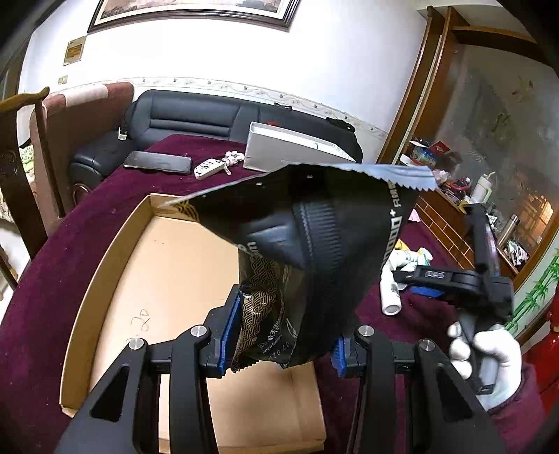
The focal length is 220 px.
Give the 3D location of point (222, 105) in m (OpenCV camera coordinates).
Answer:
(-0.392, -0.881, 1.218)

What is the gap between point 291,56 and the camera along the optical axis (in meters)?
1.19

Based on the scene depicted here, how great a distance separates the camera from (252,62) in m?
1.20

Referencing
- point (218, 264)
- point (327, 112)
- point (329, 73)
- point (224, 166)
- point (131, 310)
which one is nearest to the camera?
point (131, 310)

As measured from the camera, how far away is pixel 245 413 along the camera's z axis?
12.9 cm

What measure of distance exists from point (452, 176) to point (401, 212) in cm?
149.9

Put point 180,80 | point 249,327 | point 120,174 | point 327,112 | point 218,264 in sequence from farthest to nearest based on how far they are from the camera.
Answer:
point 327,112 → point 180,80 → point 120,174 → point 218,264 → point 249,327

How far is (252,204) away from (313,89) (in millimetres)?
1777

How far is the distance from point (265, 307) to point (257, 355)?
0.110ft

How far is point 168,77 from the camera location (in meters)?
1.14

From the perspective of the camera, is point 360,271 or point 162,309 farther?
point 162,309

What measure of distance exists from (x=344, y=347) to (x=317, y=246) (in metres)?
0.05

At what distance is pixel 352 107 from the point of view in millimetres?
1495

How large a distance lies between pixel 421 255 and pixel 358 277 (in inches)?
16.31

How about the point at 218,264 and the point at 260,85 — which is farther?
the point at 260,85

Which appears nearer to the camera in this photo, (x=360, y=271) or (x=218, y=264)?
(x=360, y=271)

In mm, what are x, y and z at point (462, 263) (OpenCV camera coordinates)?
(914, 135, 782)

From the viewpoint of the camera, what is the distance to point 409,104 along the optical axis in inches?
48.94

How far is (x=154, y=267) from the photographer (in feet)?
0.70

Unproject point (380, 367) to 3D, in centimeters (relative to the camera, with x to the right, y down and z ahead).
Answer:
(3.3, 4.3, 5.6)

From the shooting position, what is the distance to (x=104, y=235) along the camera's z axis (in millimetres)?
218

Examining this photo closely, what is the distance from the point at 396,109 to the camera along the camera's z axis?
150.4 cm

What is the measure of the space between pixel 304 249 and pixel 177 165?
17.59 inches
